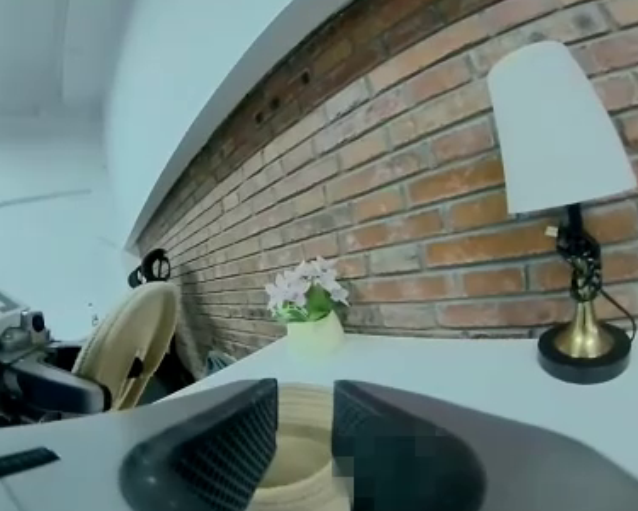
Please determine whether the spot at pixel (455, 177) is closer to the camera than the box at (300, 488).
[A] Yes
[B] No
B
